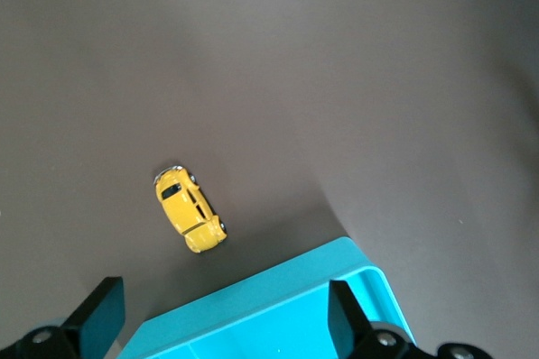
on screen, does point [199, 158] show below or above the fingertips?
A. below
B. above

B

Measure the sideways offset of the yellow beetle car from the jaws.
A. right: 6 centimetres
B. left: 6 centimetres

B

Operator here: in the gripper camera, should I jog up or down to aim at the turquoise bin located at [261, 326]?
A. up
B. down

B

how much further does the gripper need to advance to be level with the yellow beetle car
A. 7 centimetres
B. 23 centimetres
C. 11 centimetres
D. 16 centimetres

B

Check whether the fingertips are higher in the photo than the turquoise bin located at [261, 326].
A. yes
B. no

A

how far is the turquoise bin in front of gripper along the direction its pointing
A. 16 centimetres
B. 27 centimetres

B

